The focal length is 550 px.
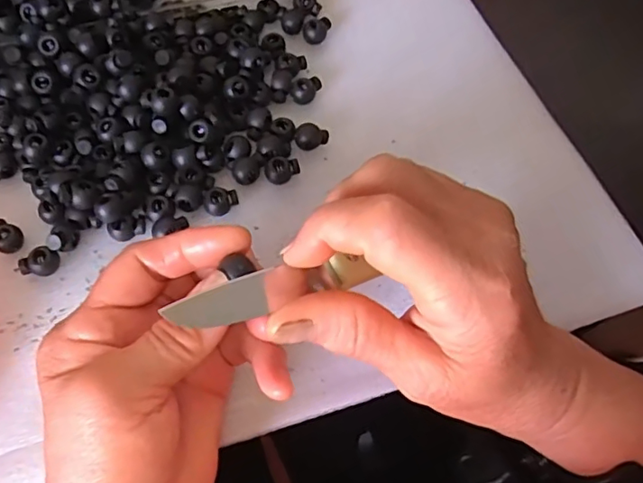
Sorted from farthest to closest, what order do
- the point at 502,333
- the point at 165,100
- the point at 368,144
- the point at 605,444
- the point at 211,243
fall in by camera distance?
the point at 368,144 > the point at 165,100 > the point at 605,444 > the point at 211,243 > the point at 502,333

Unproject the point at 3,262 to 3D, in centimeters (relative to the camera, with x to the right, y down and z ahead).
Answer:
(-17.1, 1.1, 28.3)

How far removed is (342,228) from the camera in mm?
190

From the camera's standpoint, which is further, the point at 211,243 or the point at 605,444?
the point at 605,444

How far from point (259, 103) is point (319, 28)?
72 mm

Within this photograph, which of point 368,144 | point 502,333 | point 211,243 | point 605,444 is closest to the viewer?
point 502,333

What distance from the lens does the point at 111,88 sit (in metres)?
0.31

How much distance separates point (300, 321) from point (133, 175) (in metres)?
0.14

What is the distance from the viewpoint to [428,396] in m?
0.20

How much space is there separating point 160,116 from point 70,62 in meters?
0.07

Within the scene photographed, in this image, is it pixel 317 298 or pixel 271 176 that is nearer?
pixel 317 298

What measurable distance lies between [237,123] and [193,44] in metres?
0.06

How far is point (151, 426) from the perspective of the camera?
7.46 inches

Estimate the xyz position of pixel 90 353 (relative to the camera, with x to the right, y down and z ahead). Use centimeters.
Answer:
(-8.8, 4.3, 20.3)

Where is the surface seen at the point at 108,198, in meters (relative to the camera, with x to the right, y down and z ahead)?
(-0.111, -0.023, 0.279)

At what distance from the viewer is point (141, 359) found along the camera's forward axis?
7.66 inches

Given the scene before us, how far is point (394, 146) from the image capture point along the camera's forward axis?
330mm

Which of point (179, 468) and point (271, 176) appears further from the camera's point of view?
point (271, 176)

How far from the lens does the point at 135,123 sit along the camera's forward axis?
300 mm

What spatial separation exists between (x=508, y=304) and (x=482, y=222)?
3.4 centimetres

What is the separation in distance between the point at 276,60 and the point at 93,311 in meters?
0.21

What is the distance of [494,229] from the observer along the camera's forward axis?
8.03 inches

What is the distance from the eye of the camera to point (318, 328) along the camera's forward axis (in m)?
0.20
